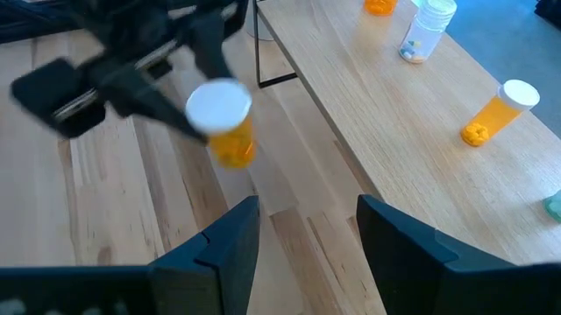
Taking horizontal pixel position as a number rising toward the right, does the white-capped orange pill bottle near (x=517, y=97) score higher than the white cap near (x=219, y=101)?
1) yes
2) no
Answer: 1) yes
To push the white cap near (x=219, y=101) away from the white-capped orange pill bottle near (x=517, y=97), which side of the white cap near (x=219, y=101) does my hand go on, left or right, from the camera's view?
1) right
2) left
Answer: 1) right
